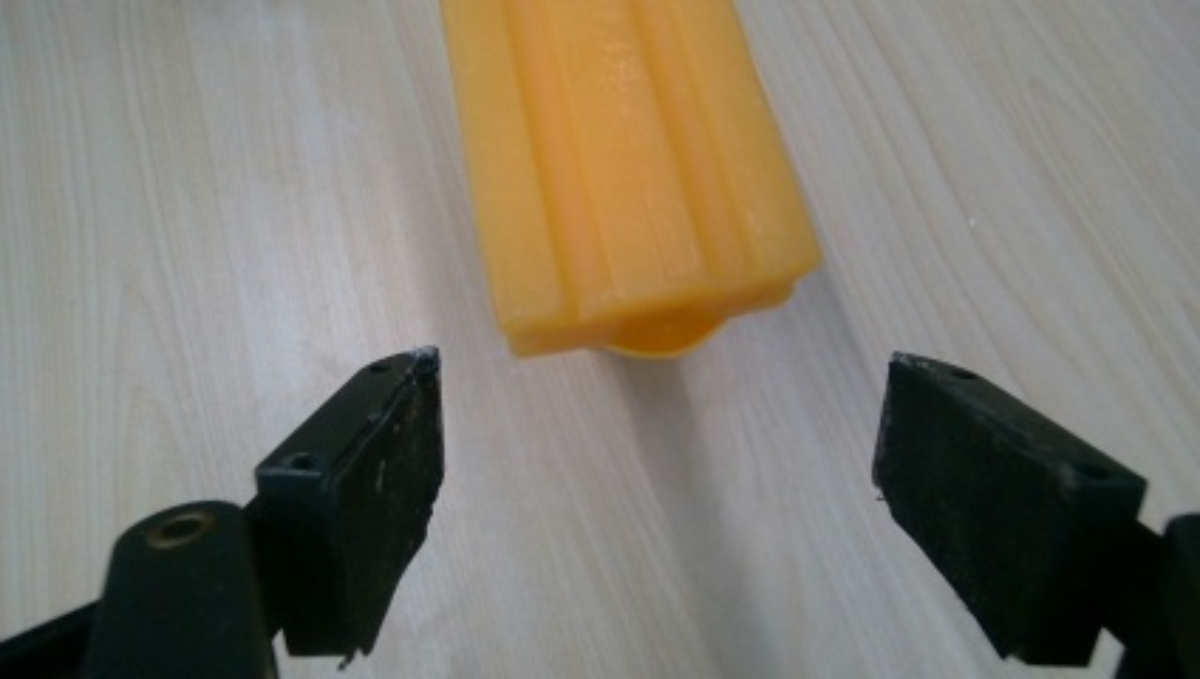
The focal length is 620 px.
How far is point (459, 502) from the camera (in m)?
0.201
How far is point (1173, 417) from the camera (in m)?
0.208
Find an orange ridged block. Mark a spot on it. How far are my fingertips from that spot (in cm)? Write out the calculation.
Where the fingertips would meet: pixel (647, 374), depth ~ 11.2 cm
Orange ridged block: pixel (646, 239), depth ~ 13.1 cm
Forward = object depth - fingertip depth = 13.1 - 11.2 = 1.9 cm
Right of the fingertips ~ 0.1 cm
Down from the fingertips ~ -2.8 cm
Distance = sqrt(forward**2 + right**2 + down**2) = sqrt(1.9**2 + 0.1**2 + (-2.8)**2) = 3.4 cm
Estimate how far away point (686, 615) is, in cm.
19.1
